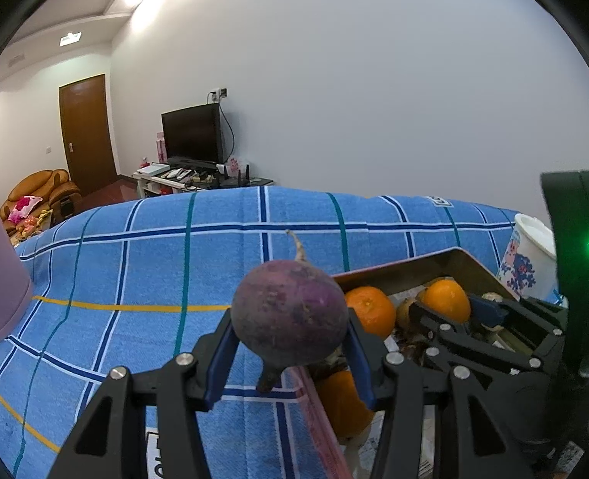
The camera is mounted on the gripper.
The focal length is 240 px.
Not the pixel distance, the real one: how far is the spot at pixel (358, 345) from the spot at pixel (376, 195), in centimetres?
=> Around 120.6 cm.
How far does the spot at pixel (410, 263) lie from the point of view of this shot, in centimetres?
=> Around 18.9 cm.
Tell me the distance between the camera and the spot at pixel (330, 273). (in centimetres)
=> About 22.5 cm from the camera.
